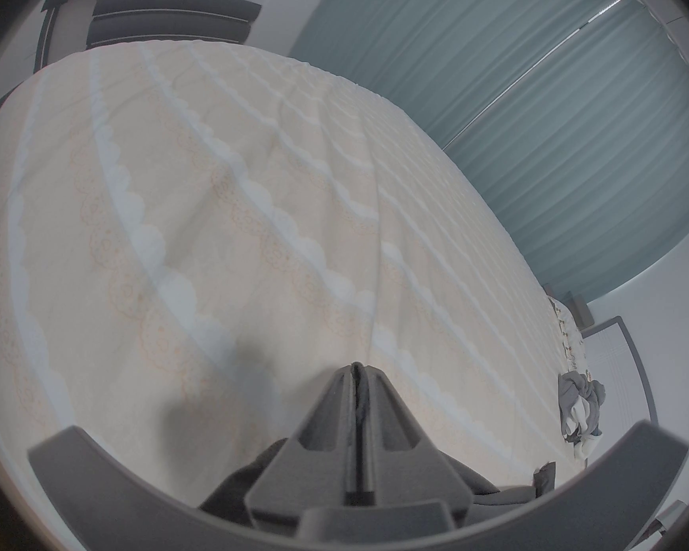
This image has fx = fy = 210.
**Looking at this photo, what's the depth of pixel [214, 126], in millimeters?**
It's roughly 137 millimeters from the lens.

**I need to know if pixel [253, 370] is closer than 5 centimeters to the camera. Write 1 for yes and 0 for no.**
0

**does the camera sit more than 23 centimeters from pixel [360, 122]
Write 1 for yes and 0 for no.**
1

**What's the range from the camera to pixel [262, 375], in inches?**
Depth: 3.5 inches.

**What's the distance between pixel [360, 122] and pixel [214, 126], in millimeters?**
That's roughly 302 millimeters.

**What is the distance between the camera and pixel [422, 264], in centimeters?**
Estimated at 20.9 centimeters.

